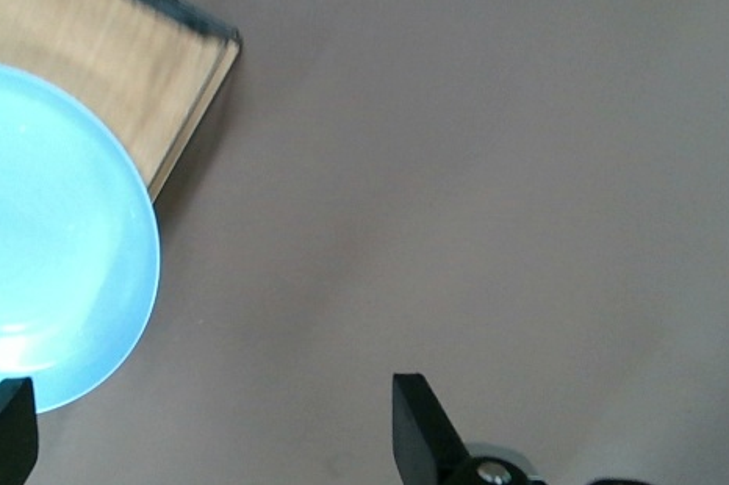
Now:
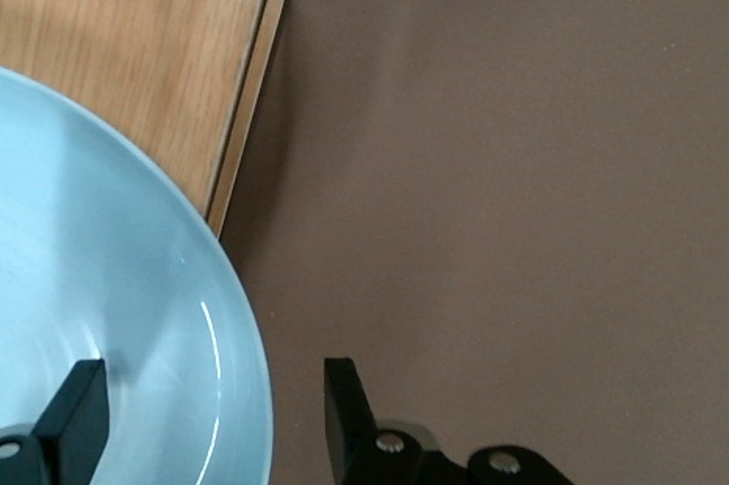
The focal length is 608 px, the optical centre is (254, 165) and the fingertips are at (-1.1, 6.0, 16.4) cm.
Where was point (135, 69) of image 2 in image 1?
[131, 106]
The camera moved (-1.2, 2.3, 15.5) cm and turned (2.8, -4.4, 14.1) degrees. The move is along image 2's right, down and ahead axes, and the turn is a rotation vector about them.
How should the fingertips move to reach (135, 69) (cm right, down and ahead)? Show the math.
Match in image 1: (131, 106)
Lens distortion: small
Corrected for the turn = (131, 106) rotated by (-2.8, 4.4, -14.1) degrees = (172, 162)
Parallax in y = 162 - 69 = 93 px
Pixels from centre = 162 - 165 = -3 px
Depth = (focal length · move down - pixels from centre · move ahead) / parallax = (608 · 2.3 - (-3) · 15.5) / 93 = (1398.4 - (-46.5)) / 93 = 1444.9 / 93 = 15.5 cm
Right of the camera = (x - centre x) · depth / focal length = (135 - 254) · 15.5 / 608 = -3.0 cm
Down from the camera = (y - centre y) · depth / focal length = (69 - 165) · 15.5 / 608 = -2.4 cm
Offset = (right, down, depth) - fingertips = (-3.0, -2.4, 15.5) - (-1.1, 6.0, 16.4) = (-1.9, -8.4, -0.9) cm
Would the fingertips close on that exact spot? no
